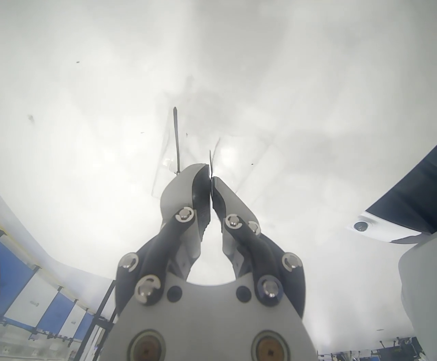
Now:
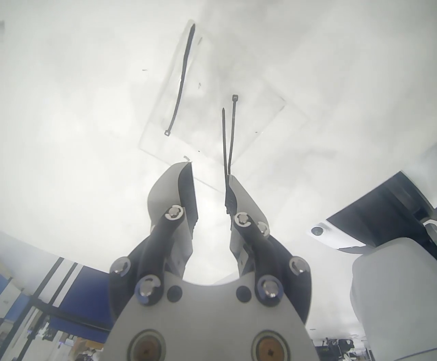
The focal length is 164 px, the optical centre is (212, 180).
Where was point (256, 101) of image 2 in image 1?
[239, 134]
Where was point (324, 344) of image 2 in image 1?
[396, 344]
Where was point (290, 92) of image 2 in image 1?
[268, 120]
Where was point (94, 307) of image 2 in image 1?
hidden
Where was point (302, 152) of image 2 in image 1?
[298, 167]
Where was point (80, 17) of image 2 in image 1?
[86, 103]
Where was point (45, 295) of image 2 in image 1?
[106, 313]
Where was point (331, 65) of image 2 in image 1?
[301, 87]
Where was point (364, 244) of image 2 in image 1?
[419, 233]
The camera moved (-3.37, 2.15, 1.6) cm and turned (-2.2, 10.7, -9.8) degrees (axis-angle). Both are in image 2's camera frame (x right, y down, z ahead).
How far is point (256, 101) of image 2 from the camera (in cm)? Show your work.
Same point in image 1: (239, 134)
Lens distortion: small
Corrected for the turn = (239, 134) rotated by (2.2, -10.7, 9.8) degrees = (216, 131)
Shift in x = 216 − 256 = -40 px
Pixels from centre = 216 − 212 = 4 px
Depth = (focal length × move right − pixels from centre × move ahead) ÷ shift = (164 × (-3.37) − 4 × 1.6) ÷ (-40) = (-552.68 − 6.4) ÷ (-40) = -559.08 ÷ (-40) = 14.0 cm
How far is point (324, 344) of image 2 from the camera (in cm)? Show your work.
Same point in image 1: (396, 344)
Lens distortion: too large to triangulate
Estimated depth ≈ 325.0 cm
